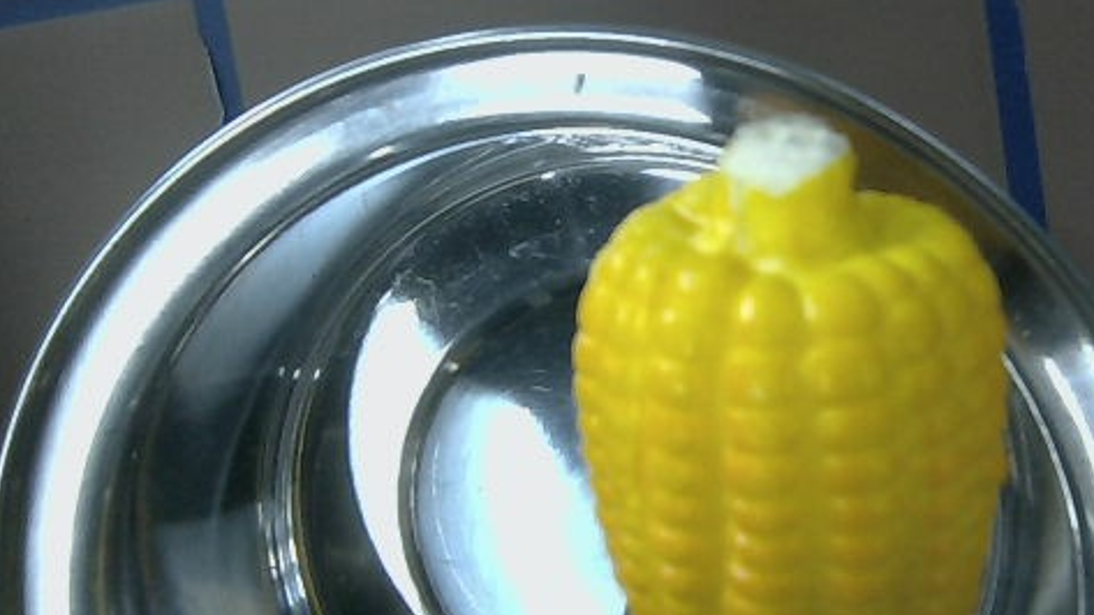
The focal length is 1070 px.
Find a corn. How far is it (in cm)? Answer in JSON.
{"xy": [789, 345], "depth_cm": 10.3}
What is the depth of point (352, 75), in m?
0.21
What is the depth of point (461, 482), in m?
0.31
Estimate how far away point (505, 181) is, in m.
0.28
